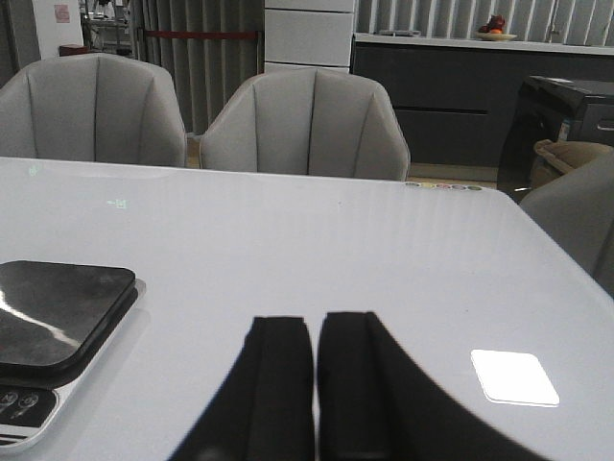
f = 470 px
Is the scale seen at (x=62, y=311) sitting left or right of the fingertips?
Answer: Left
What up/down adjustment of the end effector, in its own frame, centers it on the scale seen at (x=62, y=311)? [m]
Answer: 0.135 metres down
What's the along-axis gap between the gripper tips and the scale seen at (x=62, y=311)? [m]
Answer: 0.237 metres
